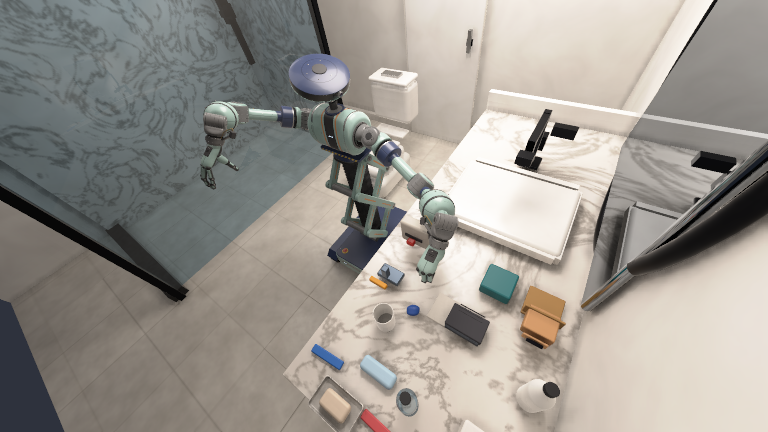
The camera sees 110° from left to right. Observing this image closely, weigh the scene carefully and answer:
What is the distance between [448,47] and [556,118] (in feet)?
4.169

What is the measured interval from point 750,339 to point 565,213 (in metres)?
0.873

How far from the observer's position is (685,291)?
486mm

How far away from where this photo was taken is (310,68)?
1.187 meters

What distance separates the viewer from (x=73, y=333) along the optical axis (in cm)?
214.6

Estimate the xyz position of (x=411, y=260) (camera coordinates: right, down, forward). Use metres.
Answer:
(0.118, 0.191, 1.159)

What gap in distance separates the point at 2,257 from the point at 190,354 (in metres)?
1.988

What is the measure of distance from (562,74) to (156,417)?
12.214ft

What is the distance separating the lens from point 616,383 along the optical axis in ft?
1.863

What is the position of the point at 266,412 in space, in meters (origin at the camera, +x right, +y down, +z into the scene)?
(-0.715, 1.195, 1.642)

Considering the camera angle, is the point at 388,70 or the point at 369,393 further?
the point at 388,70

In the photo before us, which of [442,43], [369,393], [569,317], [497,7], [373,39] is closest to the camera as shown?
[369,393]

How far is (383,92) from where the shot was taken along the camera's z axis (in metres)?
2.433

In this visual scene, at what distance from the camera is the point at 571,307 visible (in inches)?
37.73

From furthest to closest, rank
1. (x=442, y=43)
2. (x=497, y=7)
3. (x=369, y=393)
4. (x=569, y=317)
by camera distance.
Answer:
(x=442, y=43) > (x=497, y=7) > (x=569, y=317) > (x=369, y=393)

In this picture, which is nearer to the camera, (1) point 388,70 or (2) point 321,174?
(1) point 388,70

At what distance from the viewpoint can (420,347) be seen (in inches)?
36.92

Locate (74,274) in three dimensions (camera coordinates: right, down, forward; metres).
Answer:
(-2.907, 0.549, 2.536)

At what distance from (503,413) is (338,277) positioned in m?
1.547

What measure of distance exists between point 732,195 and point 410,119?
7.418ft

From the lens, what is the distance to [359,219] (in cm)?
211.5

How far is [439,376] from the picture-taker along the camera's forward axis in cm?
87.6

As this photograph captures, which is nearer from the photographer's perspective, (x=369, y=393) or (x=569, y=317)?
(x=369, y=393)
